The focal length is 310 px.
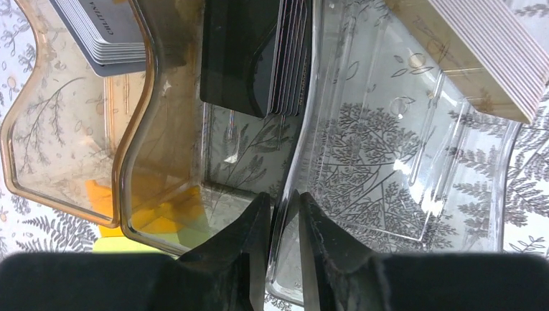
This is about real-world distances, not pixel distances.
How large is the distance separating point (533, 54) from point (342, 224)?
0.396 feet

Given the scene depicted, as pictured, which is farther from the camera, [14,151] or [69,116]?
[14,151]

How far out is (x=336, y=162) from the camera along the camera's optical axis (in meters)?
0.175

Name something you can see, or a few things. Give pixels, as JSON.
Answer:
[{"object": "acrylic box", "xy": [409, 171]}]

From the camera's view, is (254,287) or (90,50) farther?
(90,50)

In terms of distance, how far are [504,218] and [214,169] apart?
16.5 cm

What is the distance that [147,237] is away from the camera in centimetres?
14.4

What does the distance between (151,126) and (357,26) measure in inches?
4.41

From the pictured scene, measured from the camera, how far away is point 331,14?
0.155m

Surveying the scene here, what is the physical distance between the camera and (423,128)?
0.155 meters

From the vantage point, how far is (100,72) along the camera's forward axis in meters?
0.147

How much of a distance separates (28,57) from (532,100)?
317 millimetres

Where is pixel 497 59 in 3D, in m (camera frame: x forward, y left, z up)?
(0.122, -0.091, 0.039)

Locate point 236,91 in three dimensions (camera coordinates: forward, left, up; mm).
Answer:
(173, 21, 35)

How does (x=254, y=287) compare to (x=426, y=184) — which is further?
(x=426, y=184)

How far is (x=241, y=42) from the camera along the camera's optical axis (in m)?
0.165

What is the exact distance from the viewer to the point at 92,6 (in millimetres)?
145

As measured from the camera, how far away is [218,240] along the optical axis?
3.39 inches
